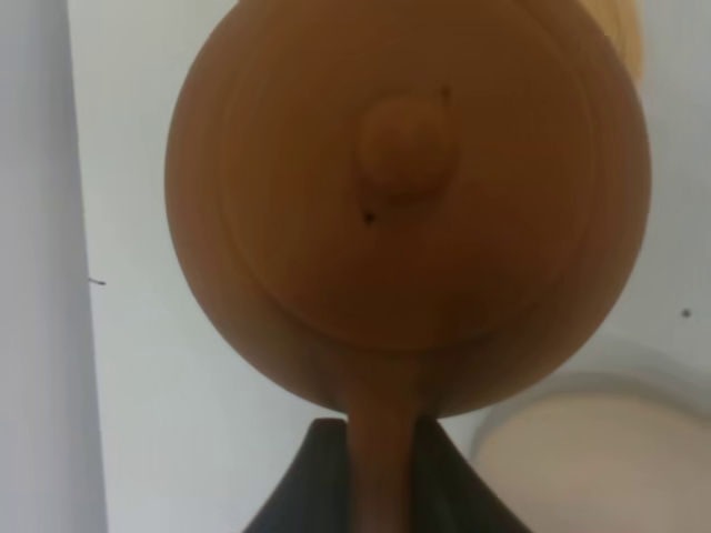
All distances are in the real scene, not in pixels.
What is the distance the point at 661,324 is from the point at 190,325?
0.19 meters

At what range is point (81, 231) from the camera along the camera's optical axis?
1.030 feet

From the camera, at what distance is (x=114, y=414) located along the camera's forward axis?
32.7 centimetres

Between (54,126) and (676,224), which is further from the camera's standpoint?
(54,126)

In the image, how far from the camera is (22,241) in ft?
1.01

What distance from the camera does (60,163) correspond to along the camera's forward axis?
303mm

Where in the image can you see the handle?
(383, 444)

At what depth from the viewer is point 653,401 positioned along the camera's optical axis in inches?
9.43

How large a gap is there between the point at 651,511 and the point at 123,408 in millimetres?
231

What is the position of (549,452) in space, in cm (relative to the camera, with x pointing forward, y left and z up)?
(25.7, -7.4, -7.1)

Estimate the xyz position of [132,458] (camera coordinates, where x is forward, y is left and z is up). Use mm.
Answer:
(330, 107, -94)

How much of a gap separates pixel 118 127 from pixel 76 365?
12.4 centimetres

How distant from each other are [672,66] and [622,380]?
10.8cm

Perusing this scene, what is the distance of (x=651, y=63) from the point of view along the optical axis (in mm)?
214

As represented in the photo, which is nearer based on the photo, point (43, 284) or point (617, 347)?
point (617, 347)

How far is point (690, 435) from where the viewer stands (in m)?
0.24

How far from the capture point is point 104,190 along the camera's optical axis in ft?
0.95
